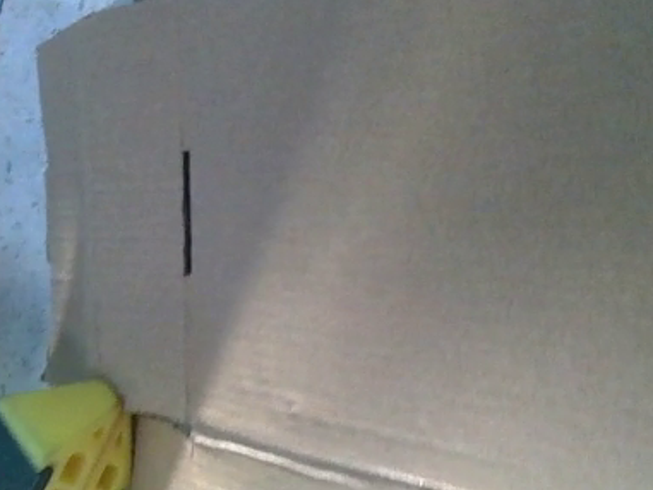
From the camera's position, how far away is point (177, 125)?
0.743 feet

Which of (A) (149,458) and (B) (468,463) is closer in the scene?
(B) (468,463)

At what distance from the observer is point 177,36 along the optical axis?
227 mm

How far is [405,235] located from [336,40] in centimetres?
5.7

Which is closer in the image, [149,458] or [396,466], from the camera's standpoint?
[396,466]

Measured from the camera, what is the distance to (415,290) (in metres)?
0.168

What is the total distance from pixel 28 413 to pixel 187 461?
55 mm

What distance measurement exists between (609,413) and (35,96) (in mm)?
257

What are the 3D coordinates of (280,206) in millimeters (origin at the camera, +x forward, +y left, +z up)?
(197, 14, 11)

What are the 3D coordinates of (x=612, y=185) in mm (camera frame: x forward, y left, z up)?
(140, -58, 12)

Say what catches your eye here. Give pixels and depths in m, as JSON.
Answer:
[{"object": "box", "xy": [503, 161], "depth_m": 0.155}]

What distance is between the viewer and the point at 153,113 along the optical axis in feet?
0.770

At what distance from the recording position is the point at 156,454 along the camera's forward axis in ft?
0.760

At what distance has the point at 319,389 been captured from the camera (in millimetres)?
187

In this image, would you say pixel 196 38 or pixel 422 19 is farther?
pixel 196 38

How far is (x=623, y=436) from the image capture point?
5.41 inches

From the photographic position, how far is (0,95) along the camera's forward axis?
1.011 ft

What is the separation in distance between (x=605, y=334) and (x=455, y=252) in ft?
0.125
